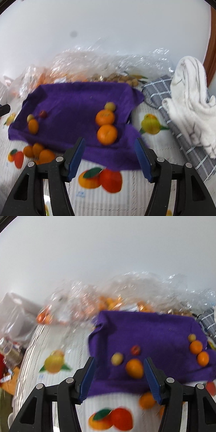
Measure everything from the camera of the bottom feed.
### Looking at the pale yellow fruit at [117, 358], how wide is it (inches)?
Best guess: 1.0 in.

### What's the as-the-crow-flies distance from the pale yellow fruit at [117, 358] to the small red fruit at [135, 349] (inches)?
1.9 in or so.

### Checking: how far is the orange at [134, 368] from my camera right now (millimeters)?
196 mm from the camera.

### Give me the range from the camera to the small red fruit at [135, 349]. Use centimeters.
Roughly 23.8 cm.

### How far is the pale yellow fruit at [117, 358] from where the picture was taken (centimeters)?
The pale yellow fruit at [117, 358] sits about 21.6 cm away.

